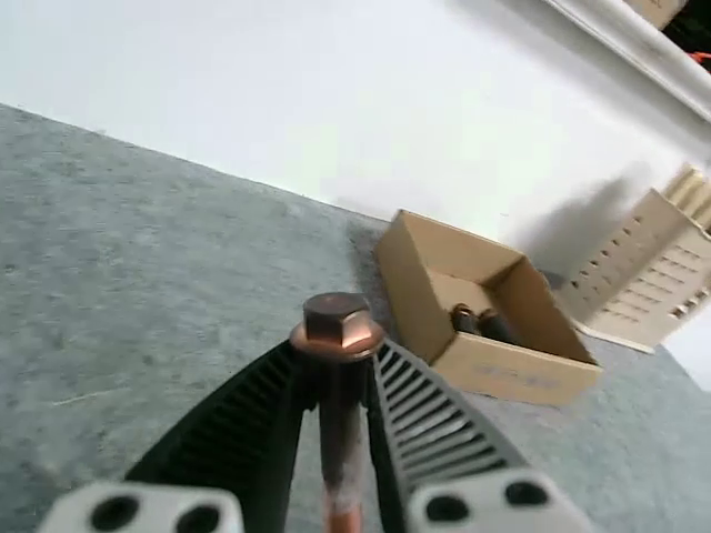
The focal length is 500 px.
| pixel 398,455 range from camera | 0.08 m |
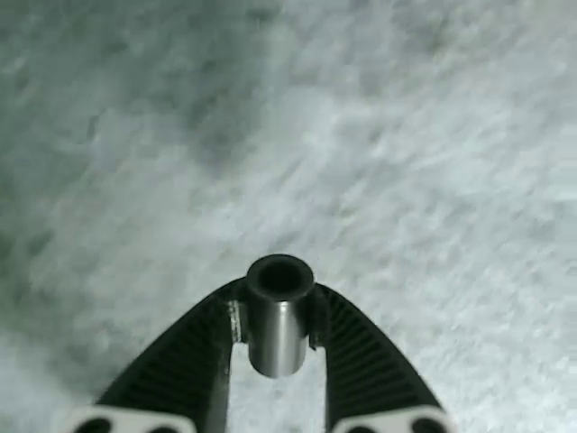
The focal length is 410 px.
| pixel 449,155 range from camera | 0.17 m |
